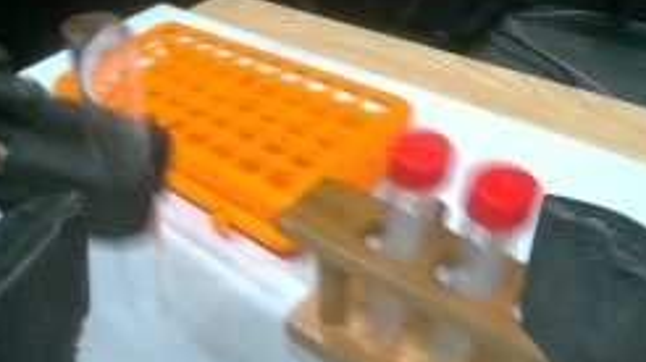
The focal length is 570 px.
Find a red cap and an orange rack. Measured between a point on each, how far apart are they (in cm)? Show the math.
Red cap: at (421, 150), depth ≈ 18.3 cm
Orange rack: at (279, 124), depth ≈ 35.2 cm
Gap across the image ≈ 4.7 cm
Depth gap = 35.2 - 18.3 = 16.9 cm
Distance = sqrt(gap across the image^2 + depth gap^2) = sqrt(4.7^2 + 16.9^2) = 17.5 cm
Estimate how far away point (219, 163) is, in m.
0.33
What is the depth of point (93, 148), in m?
0.15
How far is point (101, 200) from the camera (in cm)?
14.6
